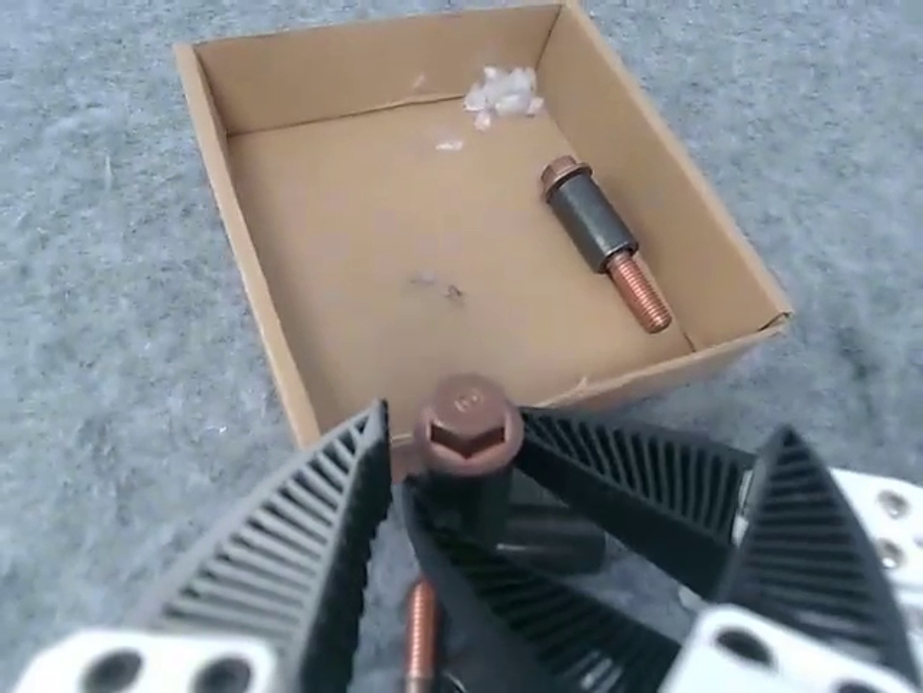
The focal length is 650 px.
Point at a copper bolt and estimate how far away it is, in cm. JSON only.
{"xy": [469, 428], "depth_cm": 11.8}
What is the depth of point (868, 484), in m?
0.115
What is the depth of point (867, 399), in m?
0.233
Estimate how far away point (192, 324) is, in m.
0.215
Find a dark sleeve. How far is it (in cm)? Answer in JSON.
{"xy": [541, 533], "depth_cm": 18.8}
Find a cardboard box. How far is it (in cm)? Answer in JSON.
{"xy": [261, 289], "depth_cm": 17.3}
